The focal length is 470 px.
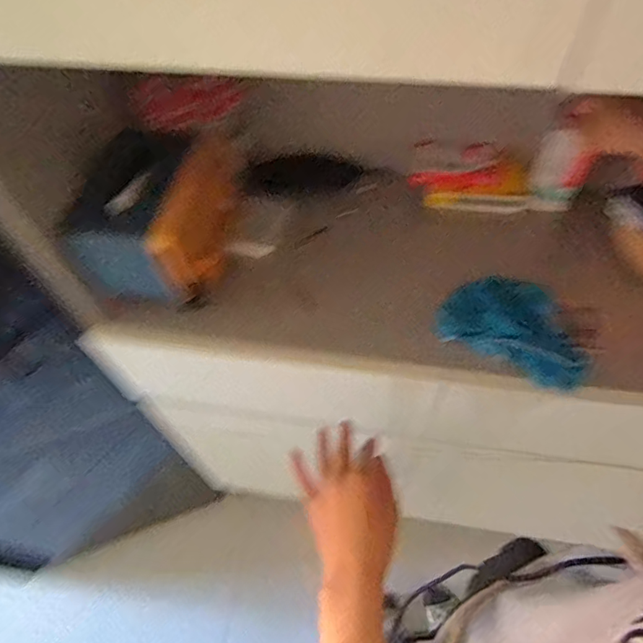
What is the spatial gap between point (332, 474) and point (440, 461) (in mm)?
768

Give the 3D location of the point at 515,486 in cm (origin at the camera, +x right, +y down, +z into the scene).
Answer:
(43.3, 36.9, 105.7)

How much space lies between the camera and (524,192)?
649 mm

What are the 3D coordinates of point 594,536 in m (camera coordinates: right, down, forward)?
(0.563, 0.444, 0.976)

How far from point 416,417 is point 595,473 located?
382mm

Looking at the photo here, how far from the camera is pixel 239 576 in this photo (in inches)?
50.72

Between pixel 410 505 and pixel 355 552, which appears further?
pixel 410 505

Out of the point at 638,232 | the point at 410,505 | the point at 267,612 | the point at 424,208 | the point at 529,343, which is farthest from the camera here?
the point at 267,612

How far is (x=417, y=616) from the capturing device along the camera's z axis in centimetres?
107.4

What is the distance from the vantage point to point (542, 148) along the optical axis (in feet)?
1.98

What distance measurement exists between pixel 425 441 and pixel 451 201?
657 millimetres

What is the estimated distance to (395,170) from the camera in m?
0.68

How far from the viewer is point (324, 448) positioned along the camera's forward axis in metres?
0.48

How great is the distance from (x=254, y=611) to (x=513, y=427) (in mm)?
837

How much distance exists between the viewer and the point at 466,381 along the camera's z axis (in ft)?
1.78

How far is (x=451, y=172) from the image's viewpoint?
0.65 meters

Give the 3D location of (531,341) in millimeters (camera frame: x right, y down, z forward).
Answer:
(235, 23, 530)

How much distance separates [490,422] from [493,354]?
0.61 meters

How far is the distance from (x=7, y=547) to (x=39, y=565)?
105mm

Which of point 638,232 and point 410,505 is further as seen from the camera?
point 410,505

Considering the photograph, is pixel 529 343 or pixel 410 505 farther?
pixel 410 505

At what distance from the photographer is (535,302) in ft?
1.86

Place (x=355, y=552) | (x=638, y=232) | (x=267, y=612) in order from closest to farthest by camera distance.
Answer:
(x=355, y=552)
(x=638, y=232)
(x=267, y=612)
